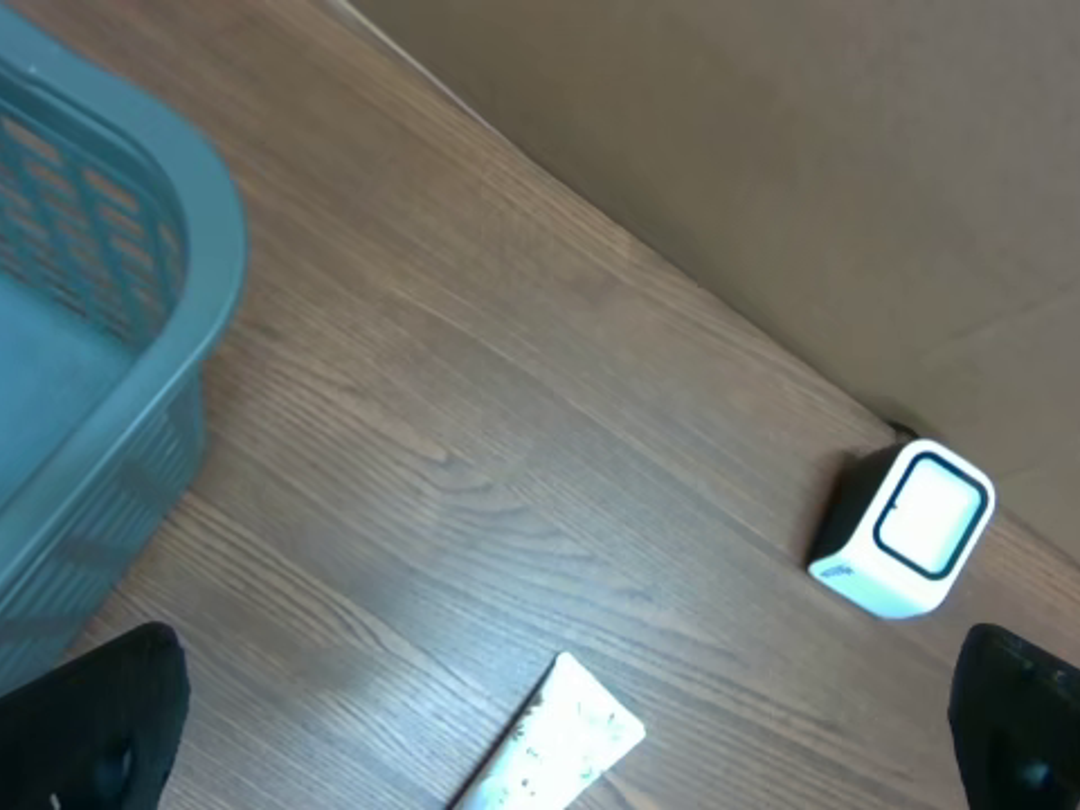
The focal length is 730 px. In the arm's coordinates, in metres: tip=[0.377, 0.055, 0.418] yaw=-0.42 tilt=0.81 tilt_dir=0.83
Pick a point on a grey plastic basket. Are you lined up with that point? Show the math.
Grey plastic basket: at (37, 199)
Where the gripper would land if lowered vertically: (350, 640)
Gap right in the picture: about -0.167 m
Gap up in the picture: about 0.193 m
Picture right, in the arm's axes = (cos(yaw), sin(yaw)) = (cos(-0.42), sin(-0.42)) = (0.913, -0.408)
Picture up, in the arm's axes = (-sin(yaw), cos(yaw)) = (0.408, 0.913)
Move = gap right * picture right + gap up * picture up = -0.167 * (0.913, -0.408) + 0.193 * (0.408, 0.913) = (-0.074, 0.244) m
Goal = tip + move = (0.377, 0.055) + (-0.074, 0.244) = (0.303, 0.299) m
Distance to move = sqrt((-0.074)^2 + 0.244^2) = 0.255 m
Lined up (within 0.02 m)? 0.255 >= 0.02, so no
